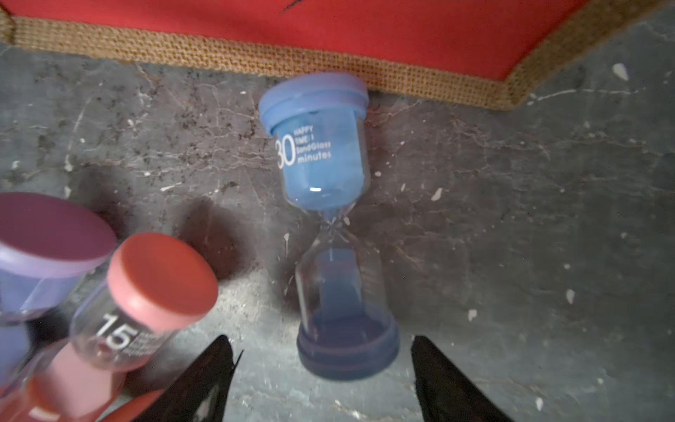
Which way would a fan aimed from the blue hourglass near column 323, row 153 at the pink hourglass near column 146, row 292 push the air, right or left as seen by the camera? Format: JSON
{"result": "left"}
If you cropped rows off the bottom of the photo one at a time, which of the pink hourglass near column 146, row 292 or the blue hourglass near column 323, row 153 would disappear first? Format: JSON
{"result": "the pink hourglass"}
To shrink the gap between the pink hourglass near column 146, row 292 and the blue hourglass near column 323, row 153, which way in the picture should the pink hourglass near column 146, row 292 be slid, left or right? Format: JSON
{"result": "right"}
Which sideways error, left or right from the camera's view, does the gripper have when the purple hourglass near column 47, row 234 is the reference? Format: JSON
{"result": "right"}
